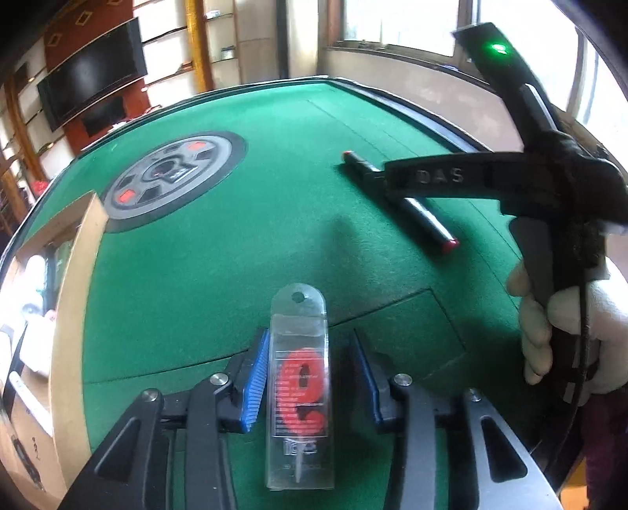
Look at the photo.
how far away is the surface at <445, 310> from the camera in this shot
In m, please. Digits only.
Answer: 0.141
Please tell me the depth of the surface at <274, 177> as seen from the camera. In m, please. Digits only.
Answer: 0.229
Depth reading at the surface at <321, 284> in m? Digits only.
Answer: 0.154
Tell me the distance from the viewpoint to the surface at <347, 183>. In m, please. Digits only.
Answer: 0.221
Please estimate how far the surface at <347, 183> lies from the surface at <221, 261>. In m, please. Digits only.
Answer: 0.138
How far from the camera would you say the surface at <132, 112> is in m? Digits only.
Answer: 1.451
camera to the surface at <221, 261> longer than camera to the surface at <344, 352>? Write 1 for yes and 0 for no.
Answer: 1
How much distance lies between the surface at <274, 177> and the surface at <445, 310>, point to point in m? Digits only.
Answer: 0.195
